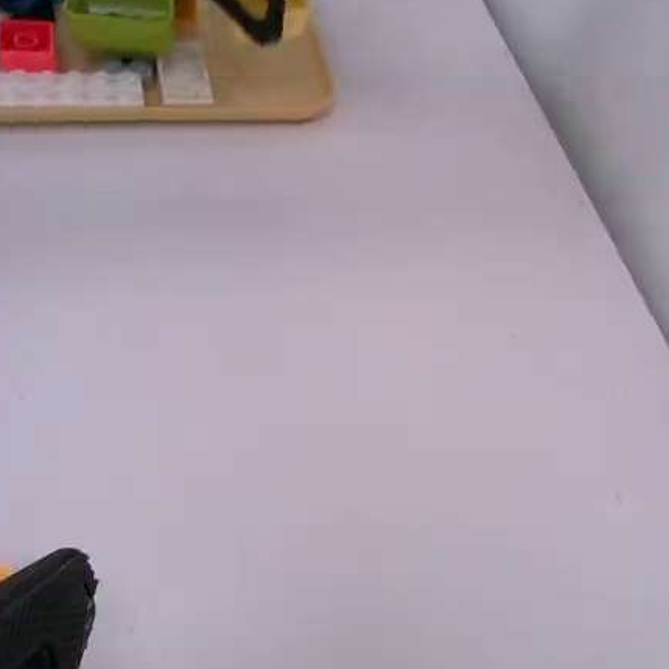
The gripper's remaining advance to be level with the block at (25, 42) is 36.4 cm.
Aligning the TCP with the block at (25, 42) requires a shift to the left.
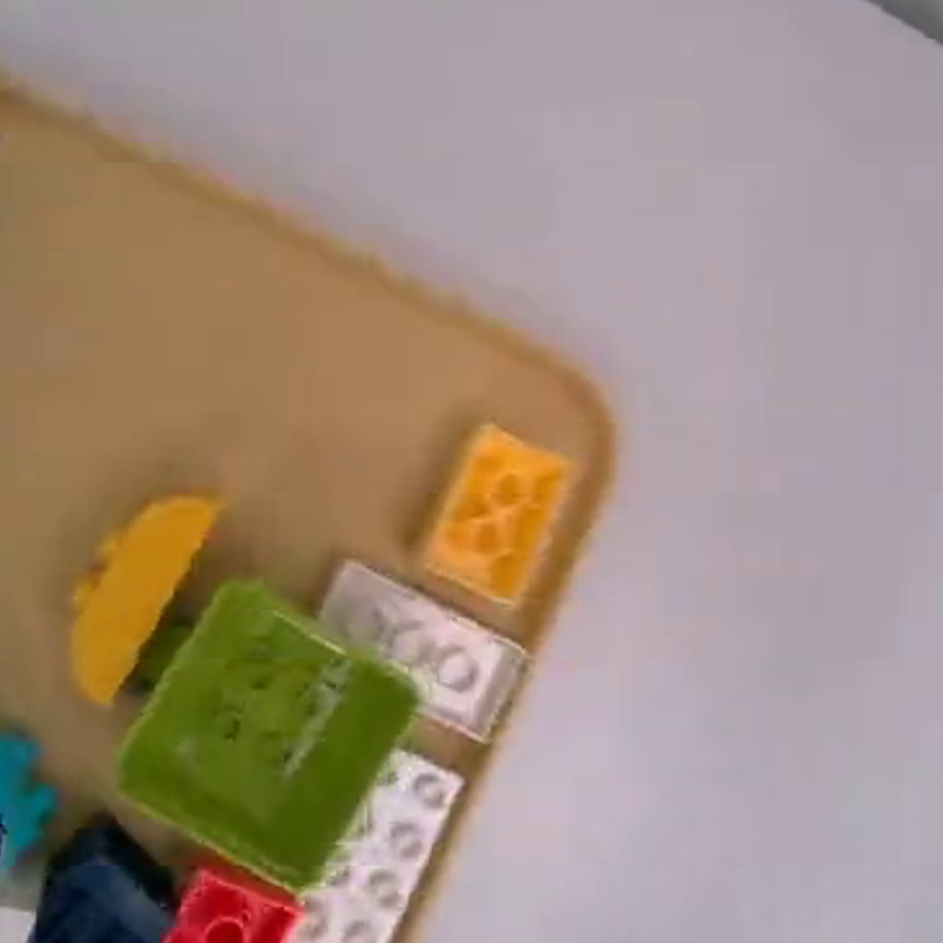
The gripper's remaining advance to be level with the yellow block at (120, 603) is 16.0 cm.
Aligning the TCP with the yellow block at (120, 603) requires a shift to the left.
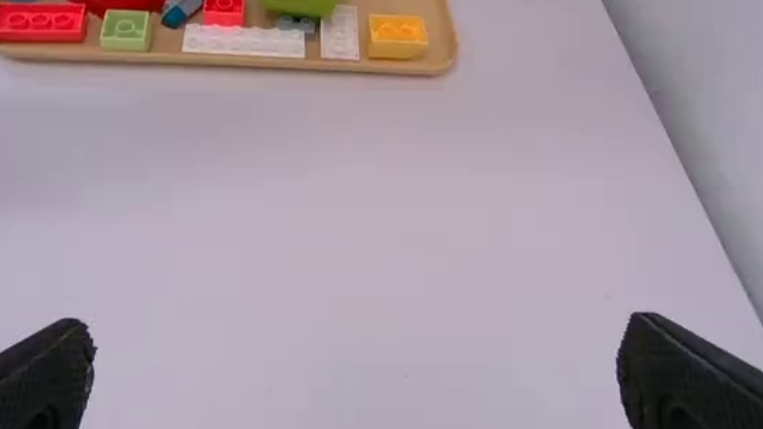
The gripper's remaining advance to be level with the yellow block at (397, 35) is 38.6 cm.
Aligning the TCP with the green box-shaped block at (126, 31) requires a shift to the left.
